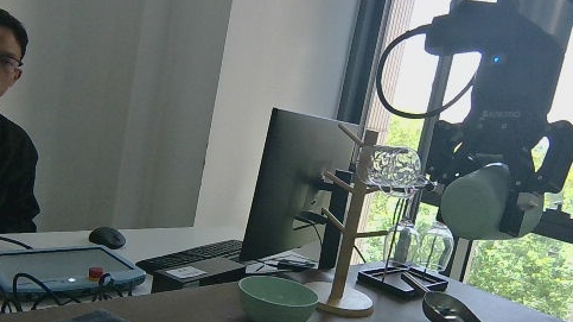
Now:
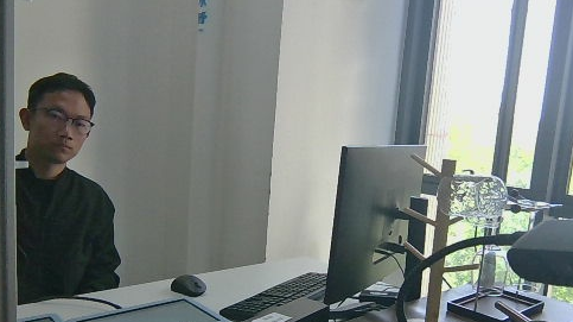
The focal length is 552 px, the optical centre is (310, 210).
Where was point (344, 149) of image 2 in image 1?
[274, 110]
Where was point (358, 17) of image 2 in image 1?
[311, 0]
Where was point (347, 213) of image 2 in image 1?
[270, 172]
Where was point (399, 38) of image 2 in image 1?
[349, 28]
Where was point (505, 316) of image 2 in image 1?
[410, 288]
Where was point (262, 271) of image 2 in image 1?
[186, 234]
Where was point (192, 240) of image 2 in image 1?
[120, 203]
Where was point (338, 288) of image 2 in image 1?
[255, 247]
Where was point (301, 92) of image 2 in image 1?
[247, 66]
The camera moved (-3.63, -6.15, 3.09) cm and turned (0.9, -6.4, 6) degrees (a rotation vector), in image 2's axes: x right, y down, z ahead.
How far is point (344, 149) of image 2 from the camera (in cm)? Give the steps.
Same point in image 1: (274, 110)
Lens distortion: small
Without the rotation = (274, 110) rotated by (-0.9, 6.4, -6) degrees = (326, 120)
Disparity in y = 120 − 149 = -29 px
Pixels from centre = 120 − 210 = -90 px
Depth = (focal length × move down − pixels from centre × move ahead) / disparity = (552 × (-6.15) − (-90) × 3.09) / (-29) = (-3394.8 − (-278.1)) / (-29) = -3116.7 / (-29) = 107.5 cm
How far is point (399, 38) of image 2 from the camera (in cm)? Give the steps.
Same point in image 1: (349, 28)
Lens distortion: small
Without the rotation = (349, 28) rotated by (-0.9, 6.4, -6) degrees = (392, 29)
Disparity in y = 29 − 38 = -9 px, too small to triangulate
Estimated depth ≈ 323.0 cm
